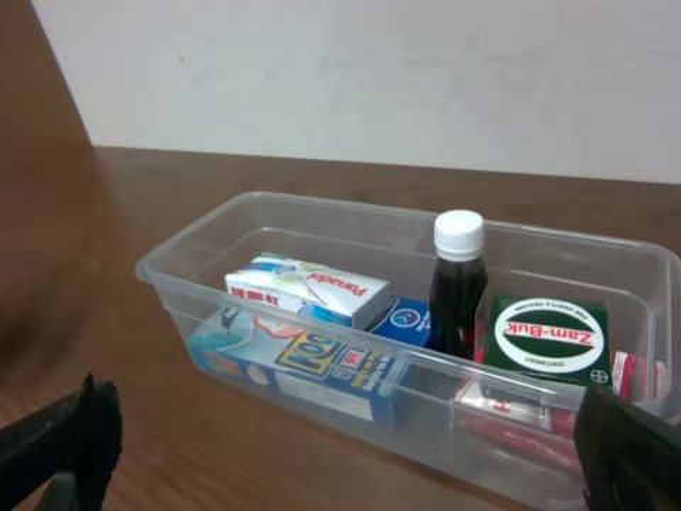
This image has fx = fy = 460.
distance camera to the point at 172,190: 27.6 in
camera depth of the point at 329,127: 27.2 in
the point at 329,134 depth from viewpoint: 27.4 in
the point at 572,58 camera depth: 19.5 in
